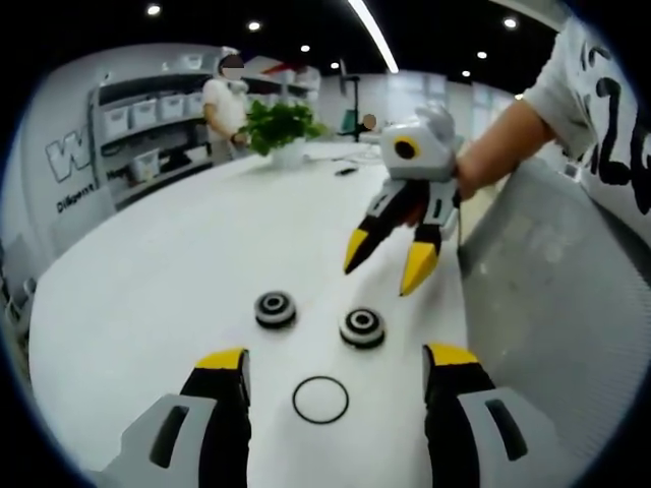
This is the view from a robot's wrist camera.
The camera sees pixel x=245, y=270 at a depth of 276 mm.
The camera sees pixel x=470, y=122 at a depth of 3724 mm.
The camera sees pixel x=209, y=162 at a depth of 2200 mm.
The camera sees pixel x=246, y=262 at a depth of 291 mm.
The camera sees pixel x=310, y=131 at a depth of 773 mm.
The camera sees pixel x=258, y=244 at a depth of 332 mm.
